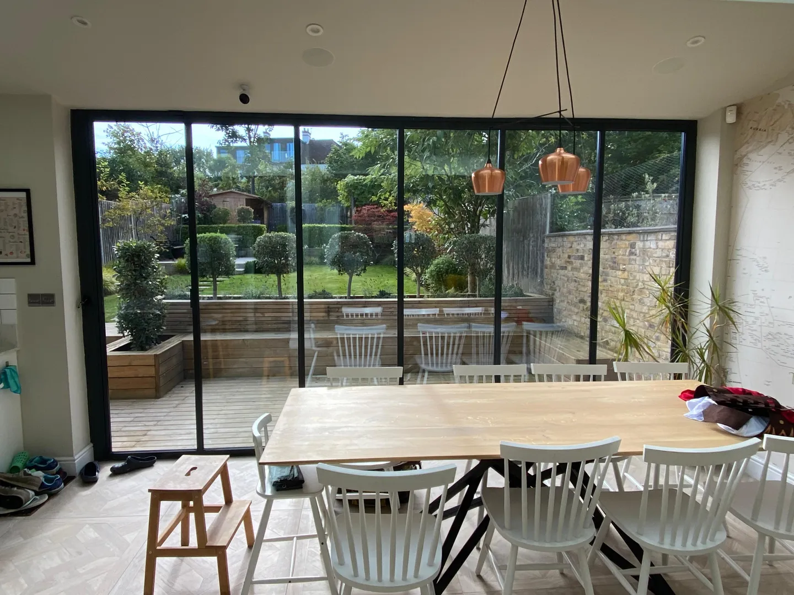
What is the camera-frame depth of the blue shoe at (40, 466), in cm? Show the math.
Edges: (27, 461), (60, 468)
Physical size parallel to the image plane ~ 22.8 cm
Size in the image = sqrt((60 - 27)**2 + (468 - 461)**2) = 34 px
Focal length ~ 450 px
Distance from the camera = focal length * physical size / size in the image = 450 * 22.8 / 34 = 301.8 cm
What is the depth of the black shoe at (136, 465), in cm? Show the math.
Edges: (110, 469), (156, 457)
Physical size parallel to the image plane ~ 34.1 cm
Size in the image = sqrt((156 - 110)**2 + (469 - 457)**2) = 48 px
Distance from the camera = focal length * physical size / size in the image = 450 * 34.1 / 48 = 319.7 cm
